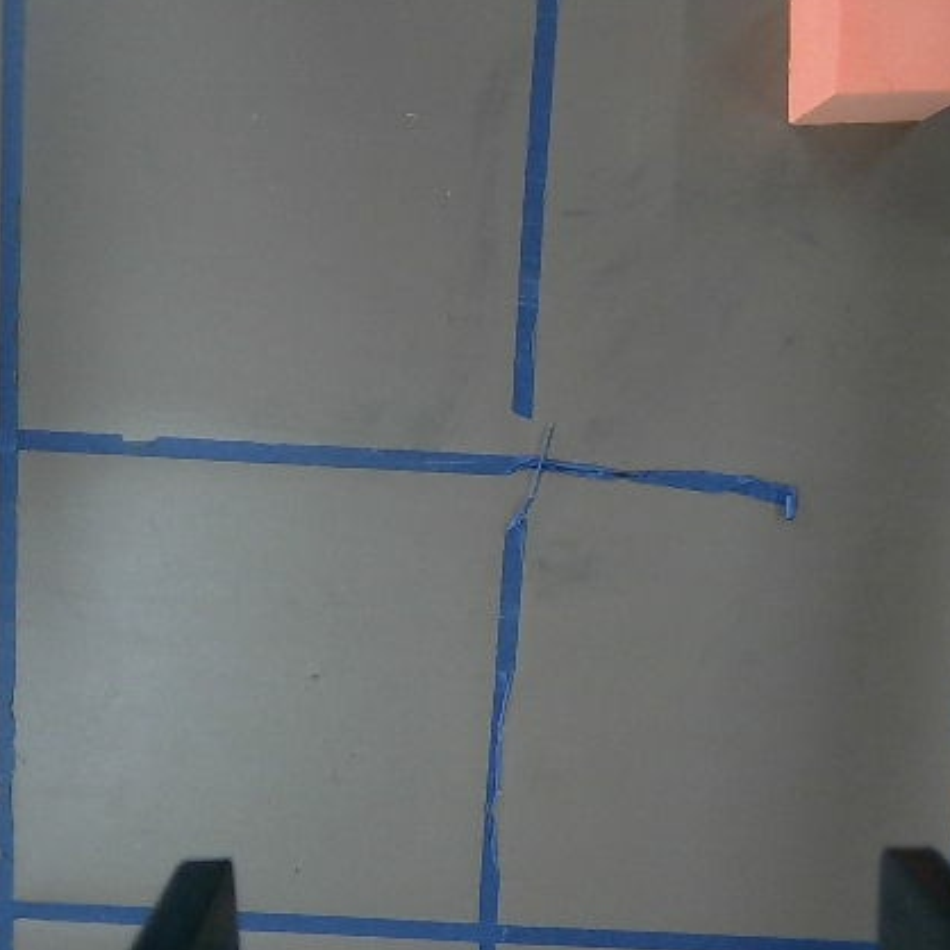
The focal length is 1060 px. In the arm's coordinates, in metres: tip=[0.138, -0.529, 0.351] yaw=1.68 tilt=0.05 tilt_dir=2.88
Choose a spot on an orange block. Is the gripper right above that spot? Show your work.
Orange block: pixel (889, 37)
Spot straight below the gripper: (491, 576)
Gap right in the image ~ 0.165 m
Gap up in the image ~ 0.225 m
Image right, in the arm's axes = (cos(yaw), sin(yaw)) = (cos(1.68), sin(1.68)) = (-0.109, 0.994)
Image up, in the arm's axes = (-sin(yaw), cos(yaw)) = (-0.994, -0.109)
Move = gap right * image right + gap up * image up = 0.165 * (-0.109, 0.994) + 0.225 * (-0.994, -0.109) = (-0.242, 0.139) m
Goal = tip + move = (0.138, -0.529) + (-0.242, 0.139) = (-0.104, -0.390) m
Length of the move = sqrt((-0.242)**2 + 0.139**2) = 0.279 m
Lined up (within 0.02 m)? 0.279 >= 0.02, so no
